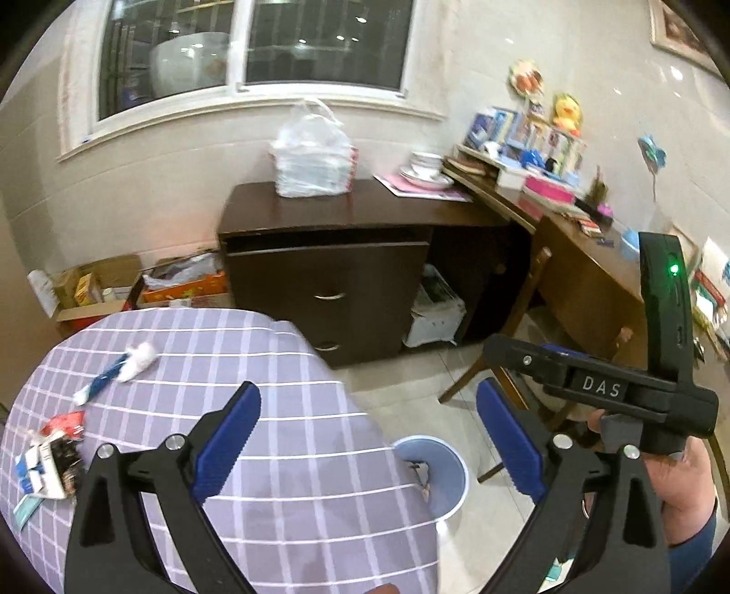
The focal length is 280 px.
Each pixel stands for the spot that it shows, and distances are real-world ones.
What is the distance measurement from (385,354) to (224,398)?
2.953 ft

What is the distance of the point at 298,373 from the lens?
0.28m

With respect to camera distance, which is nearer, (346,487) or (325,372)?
(346,487)

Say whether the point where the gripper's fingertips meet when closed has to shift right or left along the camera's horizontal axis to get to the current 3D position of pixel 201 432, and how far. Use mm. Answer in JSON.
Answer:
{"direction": "left", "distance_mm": 51}

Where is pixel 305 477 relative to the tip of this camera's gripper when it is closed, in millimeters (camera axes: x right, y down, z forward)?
(-51, 108, 67)

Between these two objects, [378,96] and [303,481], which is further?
[378,96]

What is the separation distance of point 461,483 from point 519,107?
1498 mm

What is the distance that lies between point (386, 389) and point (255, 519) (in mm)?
939

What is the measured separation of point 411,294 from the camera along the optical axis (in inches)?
35.51

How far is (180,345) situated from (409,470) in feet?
0.92

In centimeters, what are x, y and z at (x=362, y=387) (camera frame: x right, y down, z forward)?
(-2.1, 31.9, 106.6)

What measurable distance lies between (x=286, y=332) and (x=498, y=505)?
3.161ft

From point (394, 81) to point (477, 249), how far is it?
770 mm

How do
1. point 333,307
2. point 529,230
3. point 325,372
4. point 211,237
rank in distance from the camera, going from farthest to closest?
point 211,237
point 333,307
point 529,230
point 325,372

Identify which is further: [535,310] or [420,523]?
[535,310]

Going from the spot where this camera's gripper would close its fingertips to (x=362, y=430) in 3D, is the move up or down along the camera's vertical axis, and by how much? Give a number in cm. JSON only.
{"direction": "down", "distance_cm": 7.9}

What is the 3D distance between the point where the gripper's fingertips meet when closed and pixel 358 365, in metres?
1.03

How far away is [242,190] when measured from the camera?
82.2 cm

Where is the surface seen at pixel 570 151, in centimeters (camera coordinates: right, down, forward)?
(100.0, -75.8, 95.5)

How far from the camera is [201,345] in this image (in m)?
0.28

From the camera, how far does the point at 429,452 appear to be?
0.70 m

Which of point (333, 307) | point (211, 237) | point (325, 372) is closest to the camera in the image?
point (325, 372)

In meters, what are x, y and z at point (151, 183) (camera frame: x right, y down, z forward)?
(-0.812, -0.458, 0.751)

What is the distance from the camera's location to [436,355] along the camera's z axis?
1227mm

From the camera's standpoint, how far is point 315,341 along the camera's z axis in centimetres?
94.2

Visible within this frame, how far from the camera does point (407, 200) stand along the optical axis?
0.87m

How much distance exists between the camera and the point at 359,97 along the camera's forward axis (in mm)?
832
